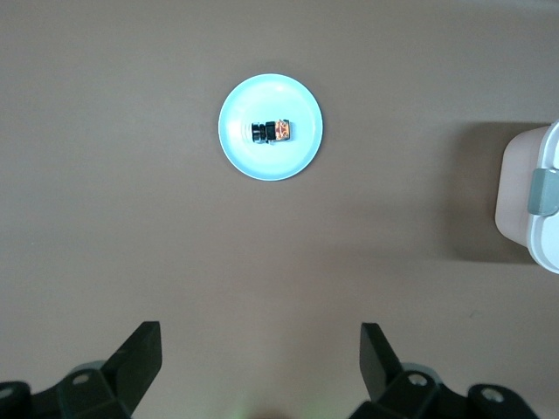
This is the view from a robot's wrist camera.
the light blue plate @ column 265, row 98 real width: 18.4 cm
